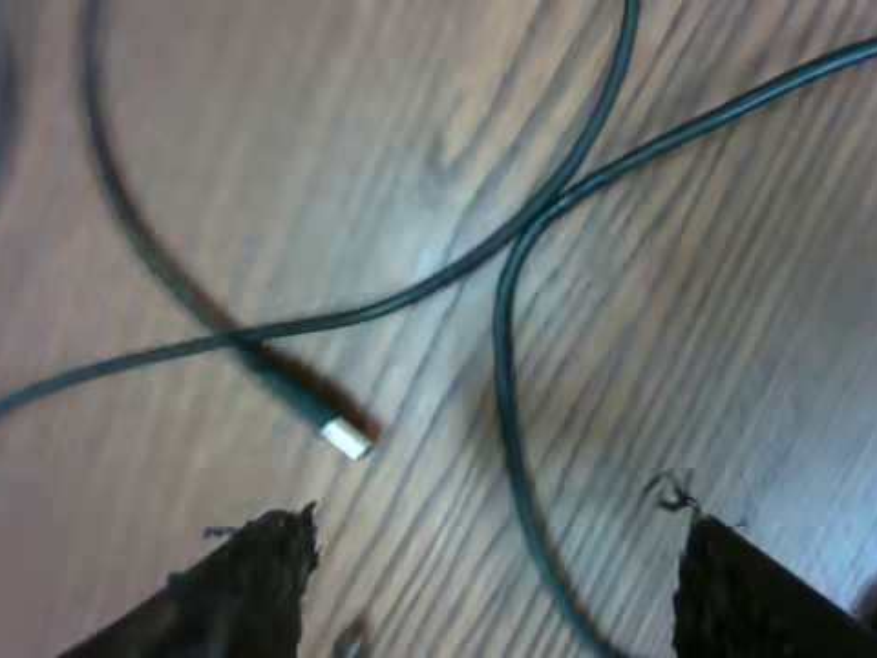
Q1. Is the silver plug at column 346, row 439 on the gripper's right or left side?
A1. Left.

